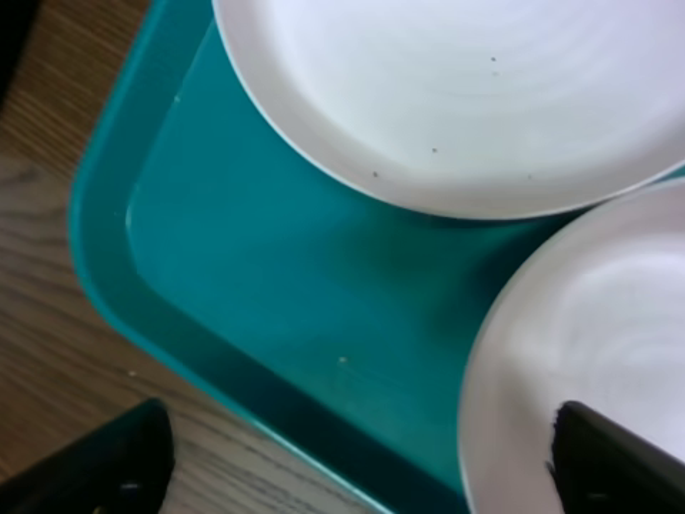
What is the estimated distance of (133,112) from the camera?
0.181m

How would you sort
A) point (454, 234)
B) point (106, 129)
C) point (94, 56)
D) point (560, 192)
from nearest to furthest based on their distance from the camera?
point (560, 192), point (454, 234), point (106, 129), point (94, 56)

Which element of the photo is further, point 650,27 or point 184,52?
point 184,52

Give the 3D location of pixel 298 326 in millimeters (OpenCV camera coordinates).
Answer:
(-16, 26, 174)

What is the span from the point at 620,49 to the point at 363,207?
0.316 feet

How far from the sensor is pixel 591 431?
0.255ft

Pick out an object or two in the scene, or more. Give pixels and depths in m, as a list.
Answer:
- small round pinkish-white dish (652,329): 0.136 m

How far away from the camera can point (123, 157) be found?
185 millimetres

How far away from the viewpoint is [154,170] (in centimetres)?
19.0

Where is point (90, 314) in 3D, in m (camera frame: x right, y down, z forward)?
(-0.108, 0.025, 0.202)

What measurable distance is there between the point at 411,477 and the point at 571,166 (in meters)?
0.117

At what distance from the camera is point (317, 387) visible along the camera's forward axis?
172 millimetres

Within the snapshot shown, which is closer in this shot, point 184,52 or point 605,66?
point 605,66

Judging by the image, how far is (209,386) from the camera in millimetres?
167

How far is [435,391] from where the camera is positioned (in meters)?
0.160

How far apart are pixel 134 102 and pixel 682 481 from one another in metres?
0.195

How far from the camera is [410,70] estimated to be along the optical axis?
158 millimetres

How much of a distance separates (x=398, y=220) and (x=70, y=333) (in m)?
0.151
